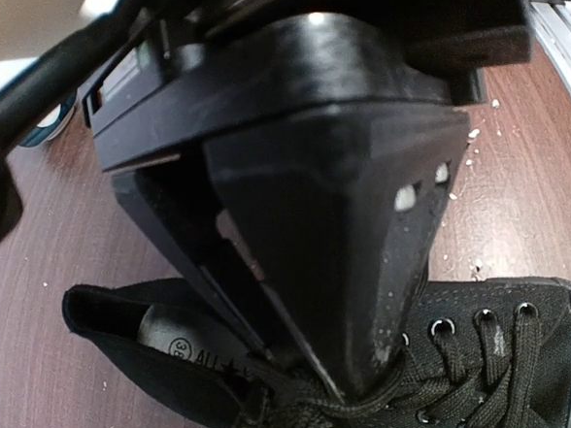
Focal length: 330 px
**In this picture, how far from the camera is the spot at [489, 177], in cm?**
I'd say 15.8 centimetres.

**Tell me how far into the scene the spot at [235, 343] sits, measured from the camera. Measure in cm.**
14.3 centimetres from the camera.

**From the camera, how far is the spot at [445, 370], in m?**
That's 0.088 metres.

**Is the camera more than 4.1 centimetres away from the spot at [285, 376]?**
yes

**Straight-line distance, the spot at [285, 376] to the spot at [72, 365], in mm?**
I'd say 195 millimetres.

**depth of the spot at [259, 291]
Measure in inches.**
Roughly 3.2 inches.

